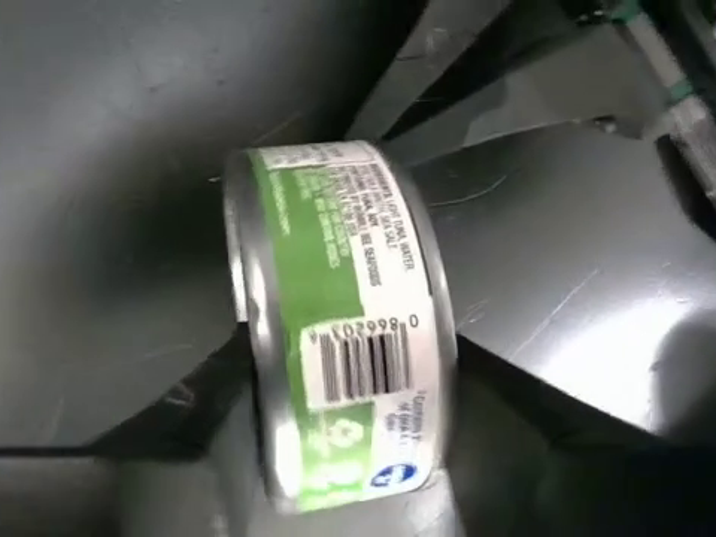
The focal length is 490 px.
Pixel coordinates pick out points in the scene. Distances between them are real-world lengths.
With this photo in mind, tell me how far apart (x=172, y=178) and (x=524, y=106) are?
97mm

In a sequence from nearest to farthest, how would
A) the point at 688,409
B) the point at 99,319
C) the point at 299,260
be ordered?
1. the point at 299,260
2. the point at 99,319
3. the point at 688,409

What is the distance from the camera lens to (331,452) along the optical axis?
82 mm

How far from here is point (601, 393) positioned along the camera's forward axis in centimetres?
22.5

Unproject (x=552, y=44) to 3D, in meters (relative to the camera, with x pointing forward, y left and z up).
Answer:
(0.112, -0.043, 0.050)

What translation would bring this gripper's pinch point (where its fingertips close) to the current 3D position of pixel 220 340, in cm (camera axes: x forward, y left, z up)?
(4.5, 4.5, -0.6)

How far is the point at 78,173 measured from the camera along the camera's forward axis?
12.8cm

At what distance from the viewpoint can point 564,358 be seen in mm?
212

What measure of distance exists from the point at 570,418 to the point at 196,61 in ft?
0.418

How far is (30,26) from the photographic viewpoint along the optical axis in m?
0.117

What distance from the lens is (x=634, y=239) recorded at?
21.2 cm

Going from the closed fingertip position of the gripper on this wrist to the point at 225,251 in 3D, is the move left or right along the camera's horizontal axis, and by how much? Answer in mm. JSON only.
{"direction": "left", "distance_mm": 41}

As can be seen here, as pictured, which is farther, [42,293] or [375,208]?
[42,293]

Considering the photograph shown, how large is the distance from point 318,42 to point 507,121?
0.063 m

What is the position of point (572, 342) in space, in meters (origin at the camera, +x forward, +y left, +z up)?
(0.212, -0.089, -0.031)

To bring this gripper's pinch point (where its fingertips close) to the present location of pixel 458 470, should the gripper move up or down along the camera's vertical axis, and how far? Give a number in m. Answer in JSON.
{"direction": "down", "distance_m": 0.018}

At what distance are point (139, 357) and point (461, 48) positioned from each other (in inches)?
4.98

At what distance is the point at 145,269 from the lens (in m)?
0.141

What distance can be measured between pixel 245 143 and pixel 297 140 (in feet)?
0.054

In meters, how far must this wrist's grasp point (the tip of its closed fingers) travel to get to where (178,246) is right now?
0.068

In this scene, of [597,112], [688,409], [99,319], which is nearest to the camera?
[597,112]

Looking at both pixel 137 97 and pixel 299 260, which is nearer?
pixel 299 260

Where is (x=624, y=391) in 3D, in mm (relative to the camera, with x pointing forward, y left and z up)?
(230, -119, -55)

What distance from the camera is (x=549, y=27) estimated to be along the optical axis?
0.115m

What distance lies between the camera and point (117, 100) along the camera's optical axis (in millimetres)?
128

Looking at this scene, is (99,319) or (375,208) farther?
(99,319)

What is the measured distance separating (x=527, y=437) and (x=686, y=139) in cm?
8.8
